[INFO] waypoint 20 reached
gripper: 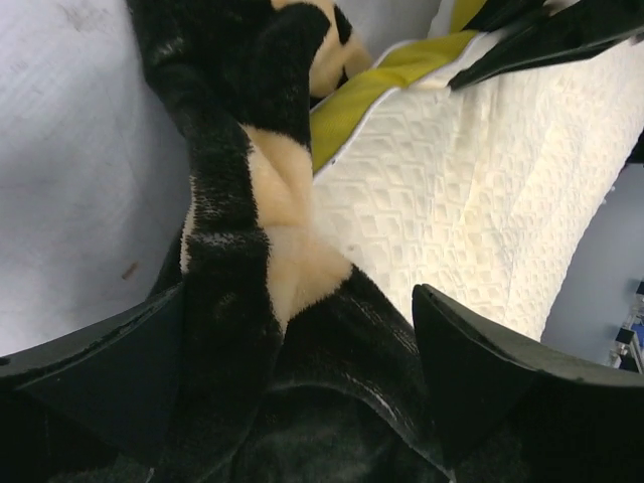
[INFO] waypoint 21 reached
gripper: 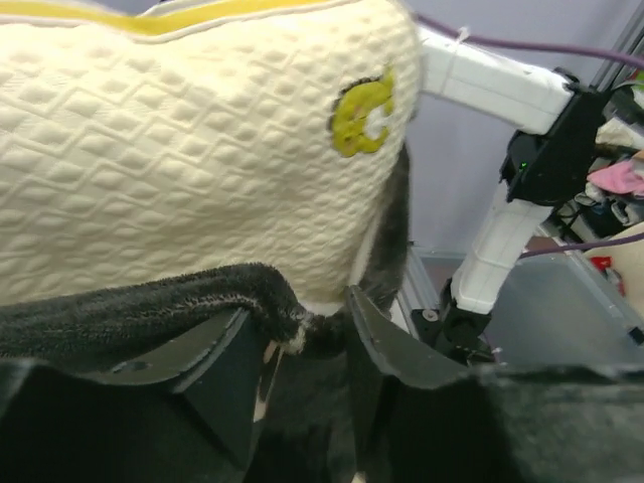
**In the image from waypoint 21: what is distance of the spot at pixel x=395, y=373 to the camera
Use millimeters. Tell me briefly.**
It's roughly 67 millimetres from the lens.

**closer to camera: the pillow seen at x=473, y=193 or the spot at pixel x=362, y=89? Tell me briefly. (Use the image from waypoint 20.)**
The spot at pixel x=362, y=89.

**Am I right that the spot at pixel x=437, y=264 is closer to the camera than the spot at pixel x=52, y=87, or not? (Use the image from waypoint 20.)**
No.

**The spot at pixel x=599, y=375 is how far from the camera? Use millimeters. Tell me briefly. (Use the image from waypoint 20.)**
Somewhere near 65 millimetres.

